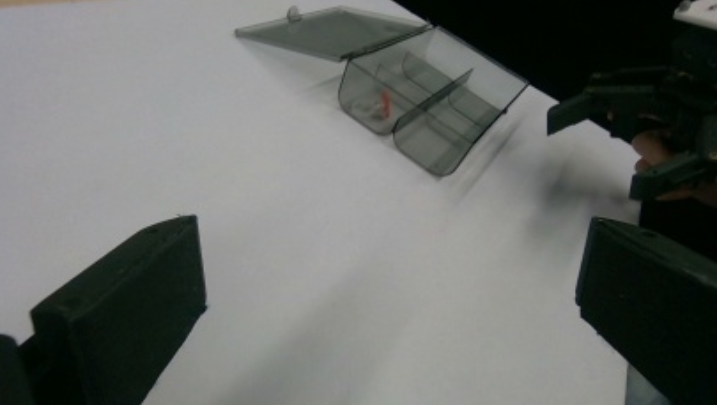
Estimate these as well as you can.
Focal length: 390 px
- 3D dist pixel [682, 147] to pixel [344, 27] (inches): 13.2
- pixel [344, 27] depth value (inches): 16.8
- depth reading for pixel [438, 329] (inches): 9.0
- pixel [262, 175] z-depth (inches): 10.3
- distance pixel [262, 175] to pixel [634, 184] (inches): 9.8
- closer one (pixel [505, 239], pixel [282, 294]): pixel [282, 294]
